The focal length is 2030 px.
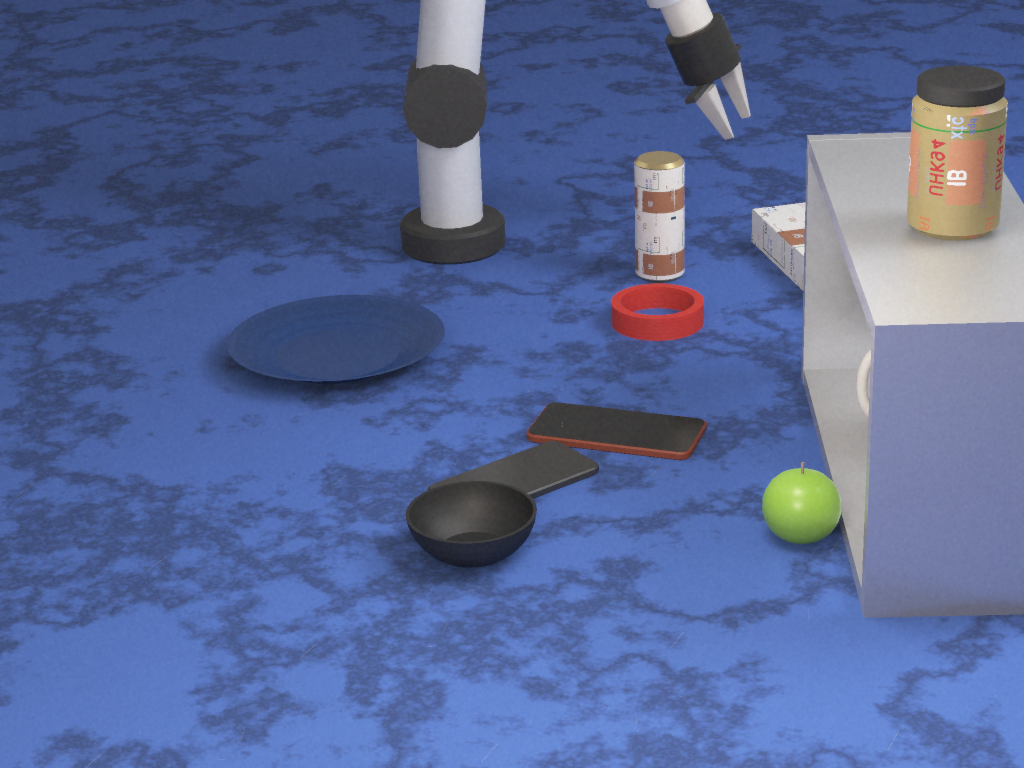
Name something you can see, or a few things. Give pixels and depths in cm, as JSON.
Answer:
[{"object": "jar", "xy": [957, 152], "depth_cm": 157.0}, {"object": "can", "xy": [659, 216], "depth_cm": 216.0}]

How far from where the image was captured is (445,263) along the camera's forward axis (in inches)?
89.23

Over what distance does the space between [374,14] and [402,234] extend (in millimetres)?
1098

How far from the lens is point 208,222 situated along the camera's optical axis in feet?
7.952

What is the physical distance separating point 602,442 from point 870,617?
357 millimetres

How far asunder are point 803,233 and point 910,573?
0.730 meters

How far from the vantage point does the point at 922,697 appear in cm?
145.8

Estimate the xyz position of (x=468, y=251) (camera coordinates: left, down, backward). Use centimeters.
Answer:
(4.8, -14.7, -226.1)

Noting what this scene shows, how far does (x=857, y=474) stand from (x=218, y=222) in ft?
3.201

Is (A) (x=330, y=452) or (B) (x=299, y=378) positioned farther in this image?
(B) (x=299, y=378)

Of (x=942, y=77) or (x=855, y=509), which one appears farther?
(x=855, y=509)

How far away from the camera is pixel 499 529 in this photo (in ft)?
5.550

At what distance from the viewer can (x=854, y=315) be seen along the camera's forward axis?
75.53 inches

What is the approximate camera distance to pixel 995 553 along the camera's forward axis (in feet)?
5.029

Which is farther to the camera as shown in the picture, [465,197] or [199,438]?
[465,197]

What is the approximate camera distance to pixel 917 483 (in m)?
1.510

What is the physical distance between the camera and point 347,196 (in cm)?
249.0

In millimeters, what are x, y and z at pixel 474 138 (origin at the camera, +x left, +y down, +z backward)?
(41, -271, -2248)
